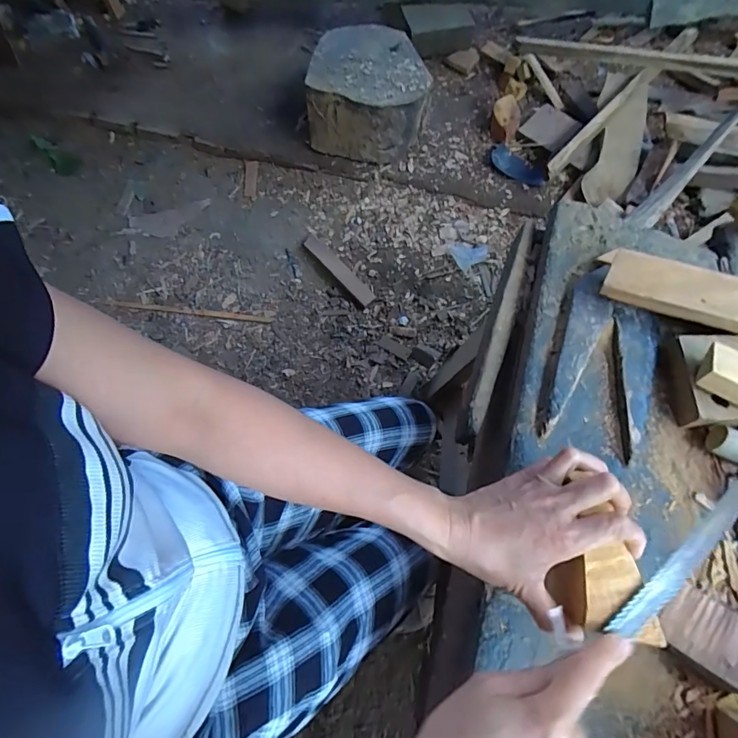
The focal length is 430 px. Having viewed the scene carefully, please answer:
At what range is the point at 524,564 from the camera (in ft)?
1.05

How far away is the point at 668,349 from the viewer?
461mm

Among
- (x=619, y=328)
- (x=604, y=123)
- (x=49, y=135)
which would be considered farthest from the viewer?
(x=49, y=135)

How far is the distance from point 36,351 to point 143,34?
2005mm

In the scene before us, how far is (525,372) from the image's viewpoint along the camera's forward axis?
479 millimetres

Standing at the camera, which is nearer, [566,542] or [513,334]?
[566,542]

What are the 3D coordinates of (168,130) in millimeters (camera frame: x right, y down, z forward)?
(-674, -807, 1419)

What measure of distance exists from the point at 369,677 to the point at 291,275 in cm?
101.0

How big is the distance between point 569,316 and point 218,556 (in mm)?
432

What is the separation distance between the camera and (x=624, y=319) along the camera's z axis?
48.4 cm

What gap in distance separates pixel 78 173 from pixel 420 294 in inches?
48.27

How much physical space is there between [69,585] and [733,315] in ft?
1.88

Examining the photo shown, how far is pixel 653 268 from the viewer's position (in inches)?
18.68

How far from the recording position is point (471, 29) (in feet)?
5.19

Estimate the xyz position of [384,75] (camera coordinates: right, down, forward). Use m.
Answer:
(0.047, -0.893, 1.278)

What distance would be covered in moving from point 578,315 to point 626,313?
56 millimetres

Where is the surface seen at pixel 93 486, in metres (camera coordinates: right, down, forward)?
(-0.134, 0.057, 0.212)

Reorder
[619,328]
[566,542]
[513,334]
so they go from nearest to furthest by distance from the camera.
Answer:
1. [566,542]
2. [619,328]
3. [513,334]

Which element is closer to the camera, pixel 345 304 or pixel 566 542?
pixel 566 542

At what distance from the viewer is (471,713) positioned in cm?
26.1

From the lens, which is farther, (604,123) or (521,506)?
(604,123)

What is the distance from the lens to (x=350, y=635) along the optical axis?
0.48 metres

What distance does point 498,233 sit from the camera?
1.31 metres
